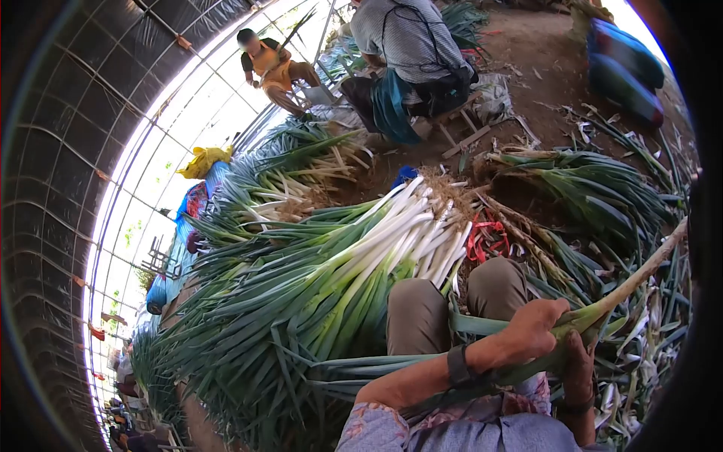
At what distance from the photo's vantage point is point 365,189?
1.231m

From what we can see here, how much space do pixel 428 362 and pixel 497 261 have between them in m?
0.226

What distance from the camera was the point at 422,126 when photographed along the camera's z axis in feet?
4.006

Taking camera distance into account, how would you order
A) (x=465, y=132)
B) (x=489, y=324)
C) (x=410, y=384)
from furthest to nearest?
(x=465, y=132) > (x=489, y=324) > (x=410, y=384)

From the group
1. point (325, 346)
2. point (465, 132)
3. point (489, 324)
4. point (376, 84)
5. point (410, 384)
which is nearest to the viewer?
point (410, 384)

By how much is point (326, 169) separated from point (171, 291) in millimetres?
2814

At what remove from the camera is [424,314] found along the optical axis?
0.410 meters

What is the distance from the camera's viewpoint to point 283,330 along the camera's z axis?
0.650 metres

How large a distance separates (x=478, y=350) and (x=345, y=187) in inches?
45.41

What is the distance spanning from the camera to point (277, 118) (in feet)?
7.957

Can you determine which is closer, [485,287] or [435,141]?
[485,287]

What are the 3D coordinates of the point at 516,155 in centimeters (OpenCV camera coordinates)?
(65.0, -29.0, 71.9)

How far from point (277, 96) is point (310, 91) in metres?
0.292

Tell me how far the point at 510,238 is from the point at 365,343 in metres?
0.641

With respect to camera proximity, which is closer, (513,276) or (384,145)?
(513,276)

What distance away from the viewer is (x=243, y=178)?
1.425 meters

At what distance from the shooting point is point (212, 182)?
6.620ft

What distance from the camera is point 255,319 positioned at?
2.069 feet

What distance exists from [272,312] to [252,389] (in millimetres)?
331

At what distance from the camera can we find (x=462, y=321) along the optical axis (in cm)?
36.0

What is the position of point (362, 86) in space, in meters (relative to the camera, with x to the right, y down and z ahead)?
(0.044, -0.667, 0.950)

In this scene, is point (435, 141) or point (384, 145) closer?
point (435, 141)

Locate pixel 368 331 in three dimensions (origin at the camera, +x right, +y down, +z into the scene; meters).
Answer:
(0.043, 0.289, 0.600)
